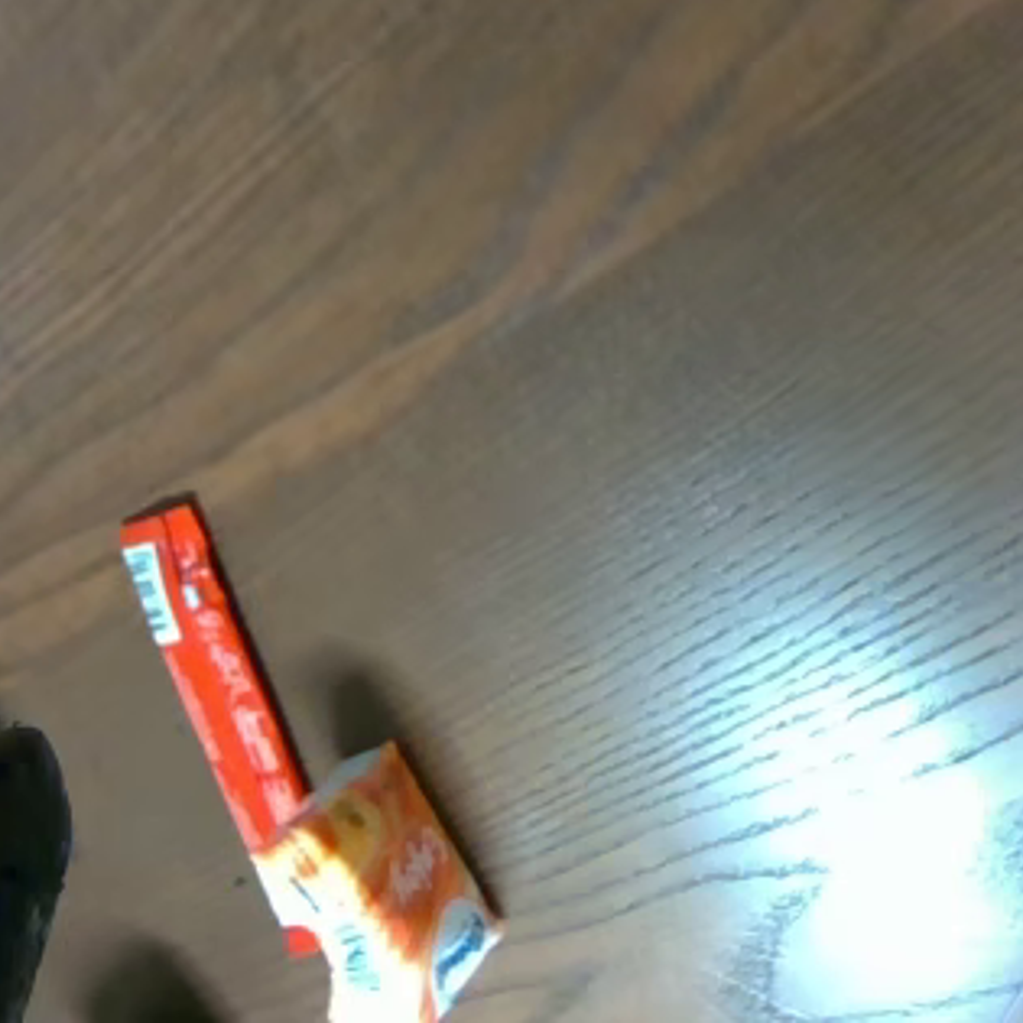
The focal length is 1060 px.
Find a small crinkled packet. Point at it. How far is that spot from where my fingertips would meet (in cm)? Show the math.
Where the fingertips would meet: at (576, 821), depth: about 9.5 cm
Small crinkled packet: at (368, 878), depth: about 29.6 cm
Forward = object depth - fingertip depth = 29.6 - 9.5 = 20.1 cm
Right of the fingertips: about -5.9 cm
Down from the fingertips: about 9.0 cm
Straight-line distance = sqrt(forward^2 + right^2 + down^2) = sqrt(20.1^2 + (-5.9)^2 + 9.0^2) = 22.8 cm
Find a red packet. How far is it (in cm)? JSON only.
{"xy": [193, 618], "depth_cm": 33.7}
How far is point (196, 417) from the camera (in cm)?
33.1
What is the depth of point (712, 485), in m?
0.29
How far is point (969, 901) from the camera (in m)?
0.29
